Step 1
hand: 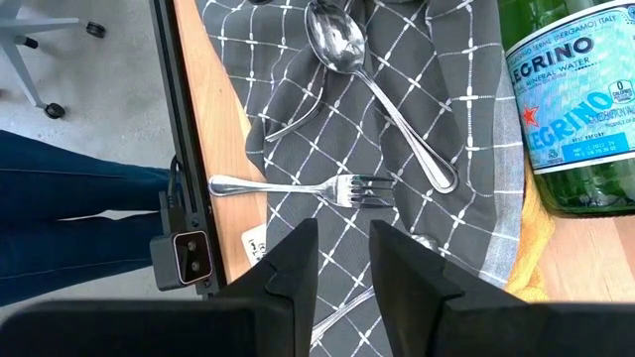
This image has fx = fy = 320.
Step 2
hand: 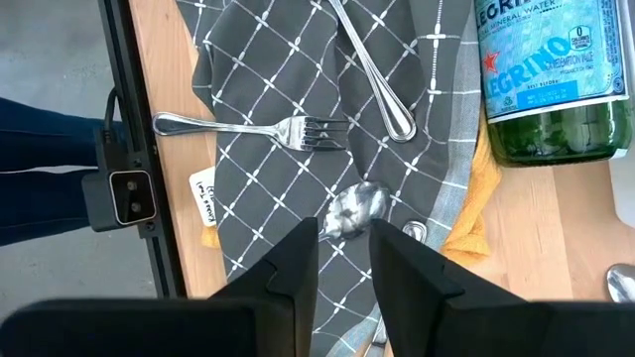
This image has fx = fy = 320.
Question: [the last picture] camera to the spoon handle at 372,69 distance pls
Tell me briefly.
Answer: Roughly 24.1 centimeters.

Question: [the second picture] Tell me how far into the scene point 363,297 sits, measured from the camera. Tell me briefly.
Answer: 26.6 centimeters or so.

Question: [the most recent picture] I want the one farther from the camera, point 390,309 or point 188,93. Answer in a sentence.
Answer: Point 188,93 is deeper.

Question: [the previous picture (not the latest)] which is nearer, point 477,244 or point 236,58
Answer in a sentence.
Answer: Point 477,244 is the nearer one.

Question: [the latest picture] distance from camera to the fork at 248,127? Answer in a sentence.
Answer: The depth is 25.9 centimeters.

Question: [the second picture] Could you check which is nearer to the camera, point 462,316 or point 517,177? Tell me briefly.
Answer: point 462,316

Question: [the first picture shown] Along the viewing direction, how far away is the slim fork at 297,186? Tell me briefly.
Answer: Roughly 27.8 centimeters from the viewpoint.

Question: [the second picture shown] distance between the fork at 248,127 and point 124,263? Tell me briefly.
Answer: About 119.6 centimeters, straight-line.

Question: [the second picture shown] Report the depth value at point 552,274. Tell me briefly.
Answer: Somewhere near 26.2 centimeters.

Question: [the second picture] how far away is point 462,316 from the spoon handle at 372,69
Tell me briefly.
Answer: 21.6 centimeters or so.

